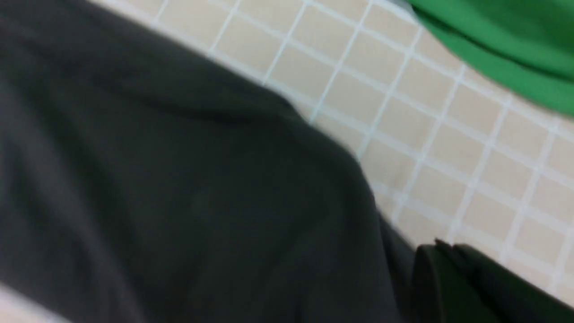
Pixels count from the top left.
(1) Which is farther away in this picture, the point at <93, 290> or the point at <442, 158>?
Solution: point at <442, 158>
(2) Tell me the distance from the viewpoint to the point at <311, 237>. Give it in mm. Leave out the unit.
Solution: 298
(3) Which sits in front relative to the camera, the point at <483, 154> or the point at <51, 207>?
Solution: point at <51, 207>
